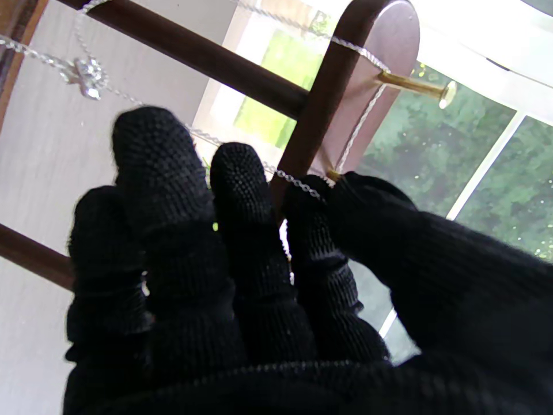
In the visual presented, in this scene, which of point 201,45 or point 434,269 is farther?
point 201,45

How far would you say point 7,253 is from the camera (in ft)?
0.536

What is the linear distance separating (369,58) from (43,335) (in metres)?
0.420

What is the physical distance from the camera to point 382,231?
0.076 m

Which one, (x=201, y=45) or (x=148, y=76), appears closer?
(x=201, y=45)

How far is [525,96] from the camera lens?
1.673ft

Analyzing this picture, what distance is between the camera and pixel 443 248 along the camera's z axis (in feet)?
0.221

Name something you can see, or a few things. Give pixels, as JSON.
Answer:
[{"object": "thin silver necklace", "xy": [86, 71]}]

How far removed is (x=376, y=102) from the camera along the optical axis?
136 millimetres

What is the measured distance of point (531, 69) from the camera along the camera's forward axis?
50.2 centimetres

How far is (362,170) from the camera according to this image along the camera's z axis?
1.821 ft

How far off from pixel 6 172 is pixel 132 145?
0.193 metres

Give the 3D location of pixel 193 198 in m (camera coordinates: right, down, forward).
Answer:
(-0.019, -0.002, 0.072)

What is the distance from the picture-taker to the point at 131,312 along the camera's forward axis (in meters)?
0.088

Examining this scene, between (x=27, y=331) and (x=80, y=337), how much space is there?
310 millimetres

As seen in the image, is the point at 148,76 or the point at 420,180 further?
the point at 420,180

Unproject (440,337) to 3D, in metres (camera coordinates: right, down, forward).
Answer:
(0.032, 0.025, 0.063)

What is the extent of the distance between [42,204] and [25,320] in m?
0.136
